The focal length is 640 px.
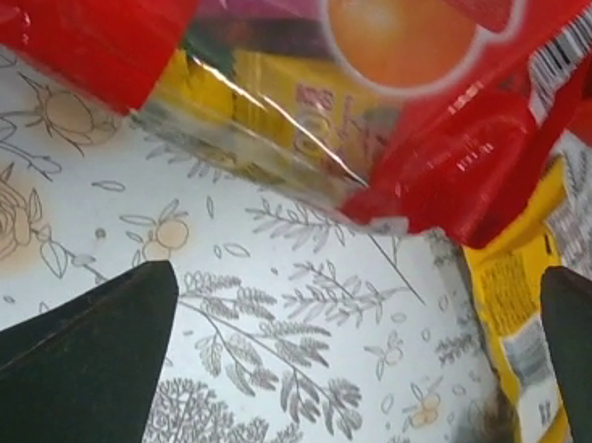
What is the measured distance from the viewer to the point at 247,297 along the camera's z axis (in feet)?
0.72

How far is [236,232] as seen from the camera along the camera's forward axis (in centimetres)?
20.7

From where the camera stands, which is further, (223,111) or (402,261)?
(402,261)

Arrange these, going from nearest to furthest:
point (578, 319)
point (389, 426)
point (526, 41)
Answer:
1. point (578, 319)
2. point (526, 41)
3. point (389, 426)

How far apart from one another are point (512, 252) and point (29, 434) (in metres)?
0.18

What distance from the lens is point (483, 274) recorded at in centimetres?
22.1

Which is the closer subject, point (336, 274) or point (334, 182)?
point (334, 182)

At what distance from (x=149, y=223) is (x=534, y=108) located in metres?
0.12

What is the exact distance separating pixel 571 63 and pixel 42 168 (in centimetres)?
15.0

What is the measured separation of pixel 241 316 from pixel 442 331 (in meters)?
0.09

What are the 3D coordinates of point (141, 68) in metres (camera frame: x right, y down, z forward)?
(-0.028, -0.028, 0.119)

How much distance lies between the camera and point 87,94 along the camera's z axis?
0.428 feet

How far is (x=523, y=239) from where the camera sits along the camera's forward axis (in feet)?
0.75

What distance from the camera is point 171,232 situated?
20.0cm

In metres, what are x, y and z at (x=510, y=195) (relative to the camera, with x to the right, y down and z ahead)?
(0.059, -0.007, 0.170)

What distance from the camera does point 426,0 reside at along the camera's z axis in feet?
0.45

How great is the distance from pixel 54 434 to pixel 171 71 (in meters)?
0.07

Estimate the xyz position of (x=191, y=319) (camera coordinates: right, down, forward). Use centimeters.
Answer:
(-3.4, 3.2, 21.4)

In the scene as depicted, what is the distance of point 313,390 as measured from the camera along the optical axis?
0.24 metres

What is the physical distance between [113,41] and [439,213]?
0.283 feet

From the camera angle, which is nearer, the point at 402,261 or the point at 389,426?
the point at 402,261

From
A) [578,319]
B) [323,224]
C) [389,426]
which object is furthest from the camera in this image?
[389,426]

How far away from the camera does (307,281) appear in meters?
0.22
